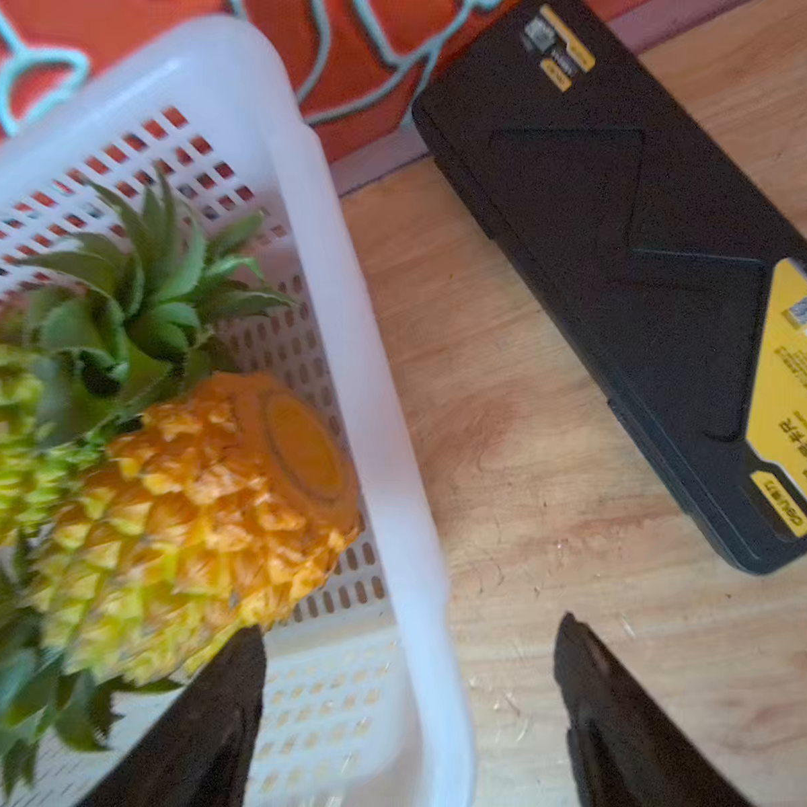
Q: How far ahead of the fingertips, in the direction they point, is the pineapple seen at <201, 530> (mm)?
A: 55
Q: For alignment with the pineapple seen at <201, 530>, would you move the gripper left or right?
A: left
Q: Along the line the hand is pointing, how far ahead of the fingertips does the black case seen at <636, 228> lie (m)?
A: 0.14
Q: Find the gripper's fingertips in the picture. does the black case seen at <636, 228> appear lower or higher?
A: higher
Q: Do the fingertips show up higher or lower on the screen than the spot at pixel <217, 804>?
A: higher
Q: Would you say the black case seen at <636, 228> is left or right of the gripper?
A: right
